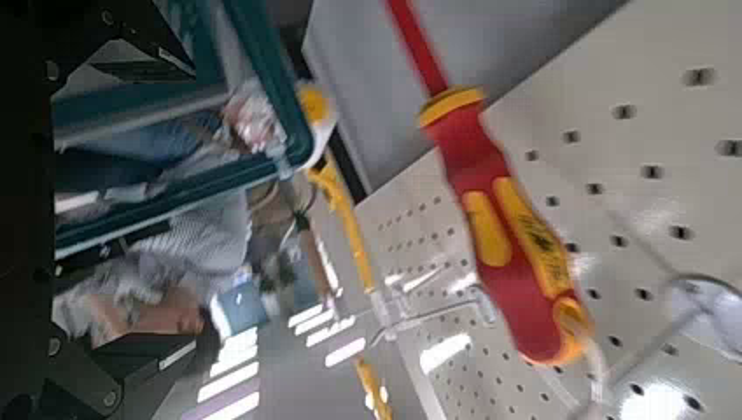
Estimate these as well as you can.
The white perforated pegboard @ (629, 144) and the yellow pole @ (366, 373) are 14.3 inches apart.
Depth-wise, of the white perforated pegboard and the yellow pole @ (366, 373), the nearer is the white perforated pegboard.
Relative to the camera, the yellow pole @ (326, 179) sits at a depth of 12.2 inches.
